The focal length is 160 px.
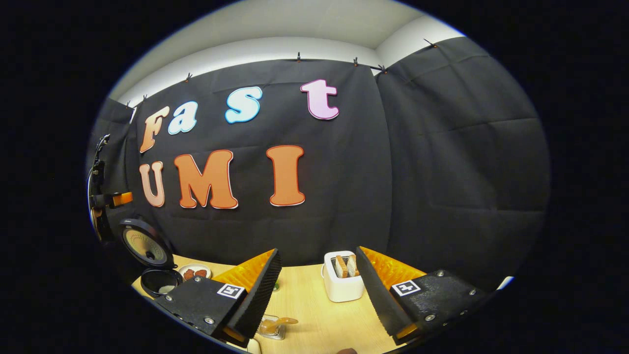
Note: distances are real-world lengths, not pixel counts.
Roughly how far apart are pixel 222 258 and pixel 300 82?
1173 mm

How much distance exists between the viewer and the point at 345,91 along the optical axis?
0.73 metres

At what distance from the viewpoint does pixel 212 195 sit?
64.0 cm

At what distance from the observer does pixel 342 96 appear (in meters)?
0.72

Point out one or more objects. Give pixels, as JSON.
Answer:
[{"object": "rice cooker", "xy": [153, 268]}, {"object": "bench", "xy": [314, 314]}, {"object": "wooden spoon", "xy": [278, 322]}]

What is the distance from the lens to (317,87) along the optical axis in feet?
2.27

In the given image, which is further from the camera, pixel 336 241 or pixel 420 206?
pixel 336 241

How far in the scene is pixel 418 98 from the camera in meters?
0.55

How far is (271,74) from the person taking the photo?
0.63 m

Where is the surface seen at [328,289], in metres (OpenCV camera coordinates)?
(0.048, 0.445, 0.435)

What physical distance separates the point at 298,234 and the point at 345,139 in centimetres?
56.7

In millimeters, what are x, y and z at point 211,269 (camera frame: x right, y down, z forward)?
(-559, 545, 573)

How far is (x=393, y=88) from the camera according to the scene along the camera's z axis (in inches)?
26.66

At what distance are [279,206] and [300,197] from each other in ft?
0.35

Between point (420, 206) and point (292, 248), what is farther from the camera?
point (292, 248)

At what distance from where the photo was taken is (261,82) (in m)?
0.63

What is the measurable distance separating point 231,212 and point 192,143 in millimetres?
459

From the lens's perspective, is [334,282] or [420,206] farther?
[420,206]
